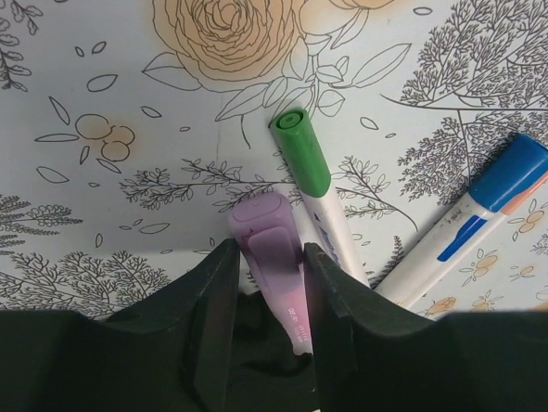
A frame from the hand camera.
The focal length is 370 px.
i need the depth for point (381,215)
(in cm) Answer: About 16.2 centimeters from the camera.
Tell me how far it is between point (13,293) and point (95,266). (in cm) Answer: Approximately 3.5 centimeters.
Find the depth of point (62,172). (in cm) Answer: That's 11.4 centimeters.
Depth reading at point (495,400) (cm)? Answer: Its depth is about 2.9 centimeters.
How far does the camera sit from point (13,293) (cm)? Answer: That's 14.4 centimeters.
